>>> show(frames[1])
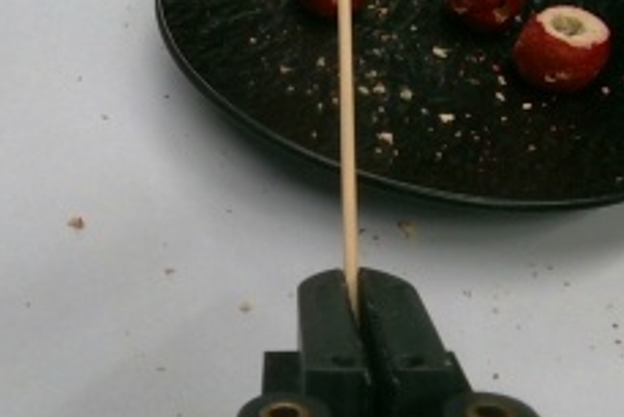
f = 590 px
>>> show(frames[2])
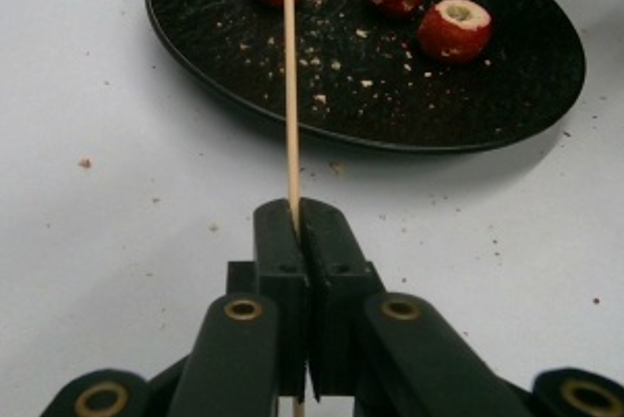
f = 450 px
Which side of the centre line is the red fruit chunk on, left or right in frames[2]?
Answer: right
